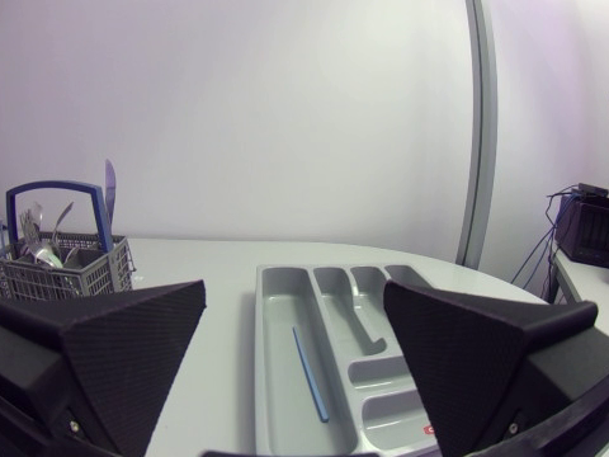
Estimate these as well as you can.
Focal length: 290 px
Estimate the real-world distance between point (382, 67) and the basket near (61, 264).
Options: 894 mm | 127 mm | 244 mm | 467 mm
894 mm
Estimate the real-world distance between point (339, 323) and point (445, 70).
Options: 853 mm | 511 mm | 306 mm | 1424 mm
853 mm
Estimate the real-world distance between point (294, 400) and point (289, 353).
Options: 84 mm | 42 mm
84 mm
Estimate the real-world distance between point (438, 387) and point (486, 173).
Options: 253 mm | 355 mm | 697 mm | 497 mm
697 mm
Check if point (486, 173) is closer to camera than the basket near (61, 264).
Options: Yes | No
No
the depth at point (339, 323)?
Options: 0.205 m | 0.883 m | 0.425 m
0.425 m
